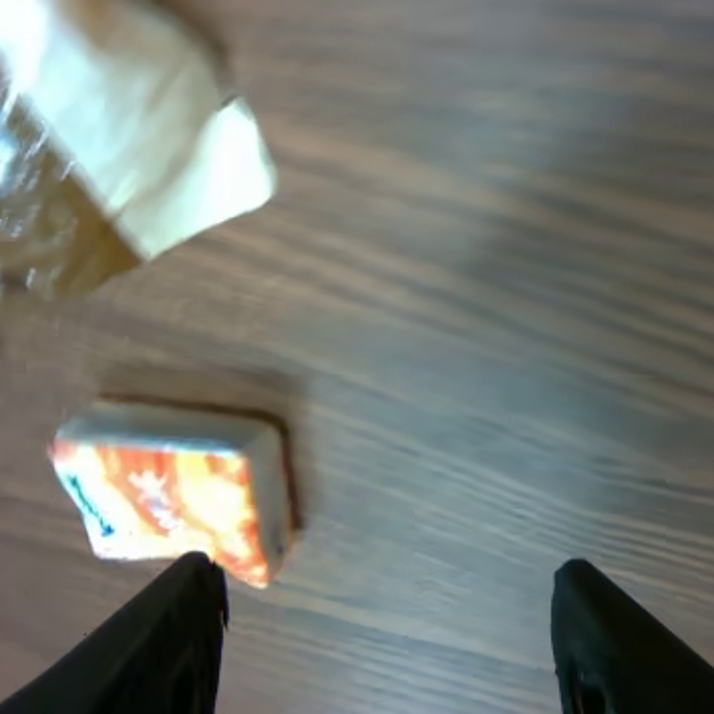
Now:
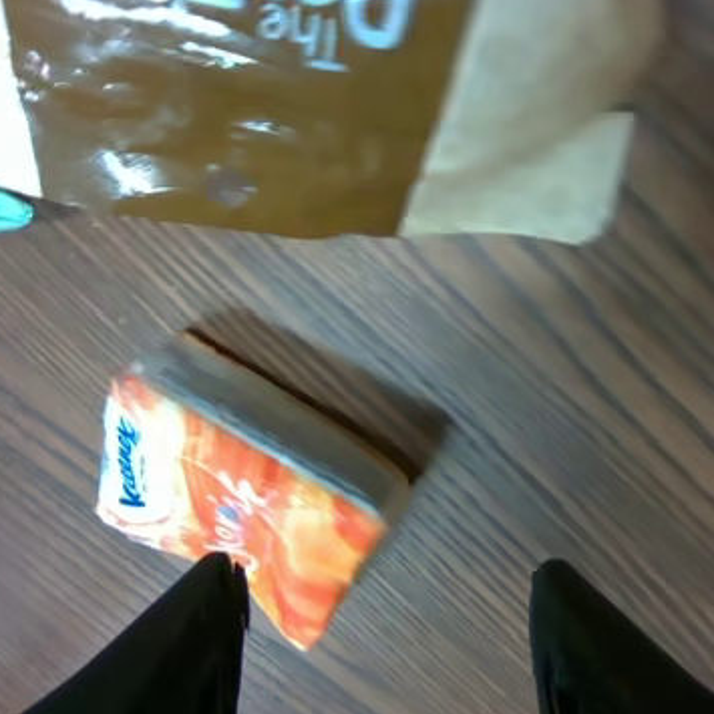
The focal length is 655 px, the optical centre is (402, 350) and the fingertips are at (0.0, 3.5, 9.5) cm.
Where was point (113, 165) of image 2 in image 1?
out of view
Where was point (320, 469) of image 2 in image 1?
[191, 443]
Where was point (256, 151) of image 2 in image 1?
[5, 250]
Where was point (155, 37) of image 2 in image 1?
out of view
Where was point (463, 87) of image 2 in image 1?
[75, 147]
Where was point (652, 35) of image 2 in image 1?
[193, 51]
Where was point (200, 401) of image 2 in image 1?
[104, 435]
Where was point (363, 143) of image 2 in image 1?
[51, 214]
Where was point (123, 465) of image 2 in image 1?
[87, 507]
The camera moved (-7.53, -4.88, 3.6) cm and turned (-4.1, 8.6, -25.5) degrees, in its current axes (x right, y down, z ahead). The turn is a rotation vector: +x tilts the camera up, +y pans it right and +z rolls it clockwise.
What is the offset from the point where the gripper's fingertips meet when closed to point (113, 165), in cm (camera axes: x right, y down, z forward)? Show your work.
Same point in image 1: out of view, so can't triangulate
Estimated depth ~ 11.3 cm
Right of the camera = (x - centre x) * depth / focal length = (113 - 402) * 11.3 / 655 = -5.0 cm
Down from the camera = (y - centre y) * depth / focal length = (165 - 350) * 11.3 / 655 = -3.2 cm
From the fingertips = (right, down, depth) - fingertips = (-5.0, -3.2, 11.3) - (0.0, 3.5, 9.5) = (-5.0, -6.7, 1.8) cm
Between the fingers? no
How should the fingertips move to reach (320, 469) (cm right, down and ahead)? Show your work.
Same point in image 1: (191, 443)
Lens distortion: small
With the camera's turn undone = (191, 443) rotated by (4.1, -8.6, 25.5) degrees = (69, 273)
Parallax in x = 69 - 320 = -251 px
Pixels from centre = 69 - 402 = -333 px
Depth = (focal length * move right - pixels from centre * move ahead) / parallax = (655 * (-7.53) - (-333) * 3.6) / (-251) = (-4932.15 - (-1198.8)) / (-251) = -3733.35 / (-251) = 14.9 cm
Right of the camera = (x - centre x) * depth / focal length = (320 - 402) * 14.9 / 655 = -1.9 cm
Down from the camera = (y - centre y) * depth / focal length = (469 - 350) * 14.9 / 655 = 2.7 cm
From the fingertips = (right, down, depth) - fingertips = (-1.9, 2.7, 14.9) - (0.0, 3.5, 9.5) = (-1.9, -0.8, 5.4) cm
Between the fingers? no
